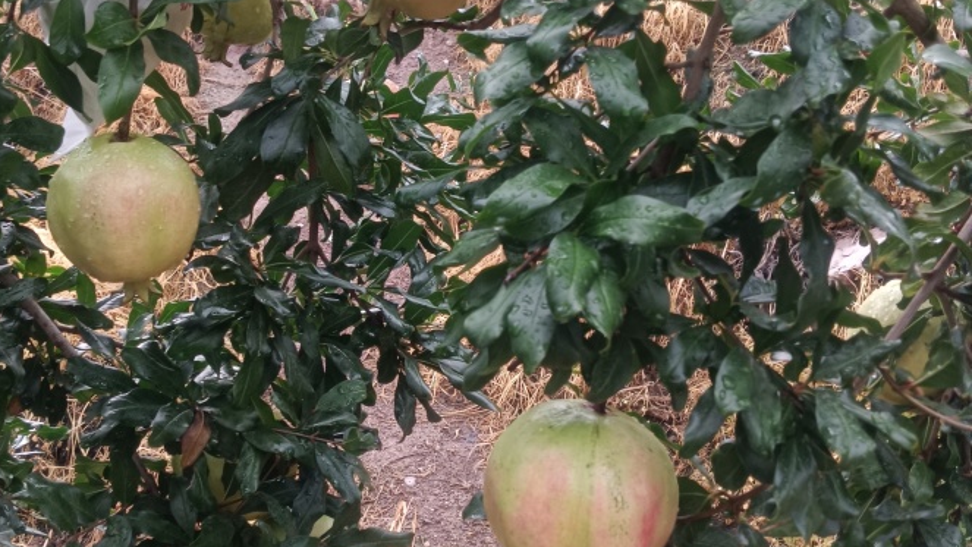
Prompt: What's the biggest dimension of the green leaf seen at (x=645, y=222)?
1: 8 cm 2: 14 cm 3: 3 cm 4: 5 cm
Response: 4

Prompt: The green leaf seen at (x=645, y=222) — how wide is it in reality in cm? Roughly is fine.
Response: 2 cm

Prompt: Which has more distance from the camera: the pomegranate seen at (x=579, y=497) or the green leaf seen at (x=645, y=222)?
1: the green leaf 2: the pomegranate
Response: 2

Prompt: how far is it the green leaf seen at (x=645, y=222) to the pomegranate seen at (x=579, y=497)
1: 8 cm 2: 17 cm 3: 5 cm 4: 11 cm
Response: 2

